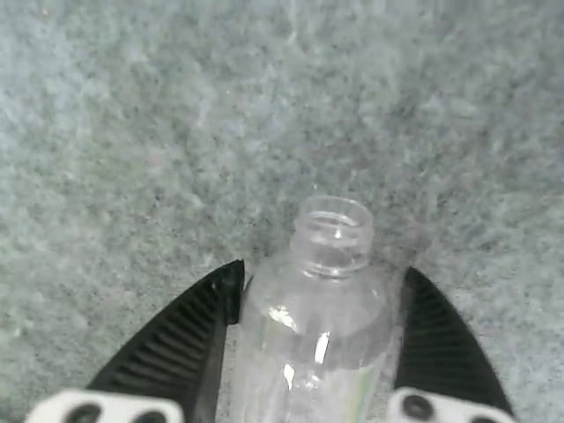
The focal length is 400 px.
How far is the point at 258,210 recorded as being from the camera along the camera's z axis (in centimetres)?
12.4

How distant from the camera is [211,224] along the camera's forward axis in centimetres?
12.7

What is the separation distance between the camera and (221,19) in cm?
10.3

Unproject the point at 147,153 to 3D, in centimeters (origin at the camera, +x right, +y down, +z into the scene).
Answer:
(-4.2, -1.7, 11.8)

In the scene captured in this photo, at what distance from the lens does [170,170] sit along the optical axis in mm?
120

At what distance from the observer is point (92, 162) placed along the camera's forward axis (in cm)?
12.0

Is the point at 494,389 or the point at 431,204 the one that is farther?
the point at 431,204

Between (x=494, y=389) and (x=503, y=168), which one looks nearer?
(x=494, y=389)

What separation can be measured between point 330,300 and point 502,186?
6.1cm

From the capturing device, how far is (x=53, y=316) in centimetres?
14.5

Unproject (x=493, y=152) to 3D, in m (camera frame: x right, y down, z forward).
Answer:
(0.058, -0.017, 0.114)

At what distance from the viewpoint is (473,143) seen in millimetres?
113

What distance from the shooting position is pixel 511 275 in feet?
0.427

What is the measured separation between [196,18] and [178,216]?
0.057 meters

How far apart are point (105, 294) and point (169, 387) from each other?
71 mm

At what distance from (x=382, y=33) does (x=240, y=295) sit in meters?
0.084

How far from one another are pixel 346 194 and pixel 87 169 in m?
0.079

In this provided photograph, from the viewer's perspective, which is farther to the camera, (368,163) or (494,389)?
(368,163)

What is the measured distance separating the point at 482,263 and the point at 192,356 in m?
0.094

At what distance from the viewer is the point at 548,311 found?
135 millimetres

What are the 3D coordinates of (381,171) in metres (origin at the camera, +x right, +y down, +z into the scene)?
(0.027, -0.012, 0.118)
